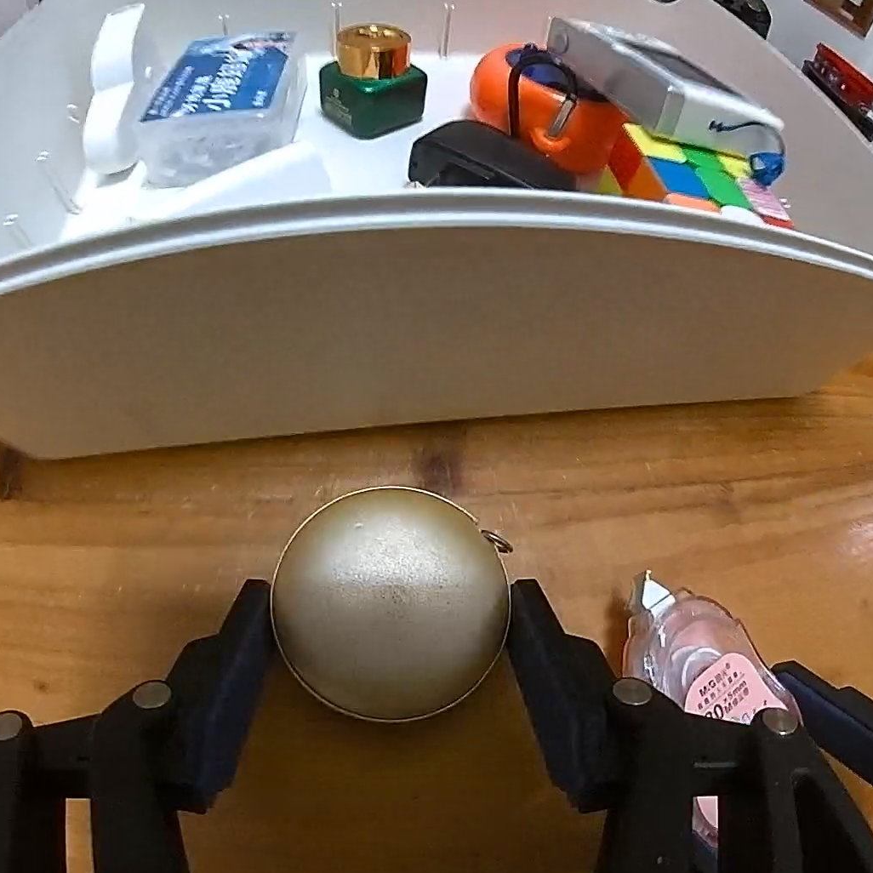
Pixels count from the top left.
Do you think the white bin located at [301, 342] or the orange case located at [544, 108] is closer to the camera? The white bin
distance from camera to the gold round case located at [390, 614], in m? About 0.100 m
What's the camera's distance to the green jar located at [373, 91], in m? About 0.170 m
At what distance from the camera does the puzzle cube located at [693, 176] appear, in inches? About 4.6 in
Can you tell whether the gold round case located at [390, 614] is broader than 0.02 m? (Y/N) Y
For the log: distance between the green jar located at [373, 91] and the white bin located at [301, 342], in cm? About 14.7 cm
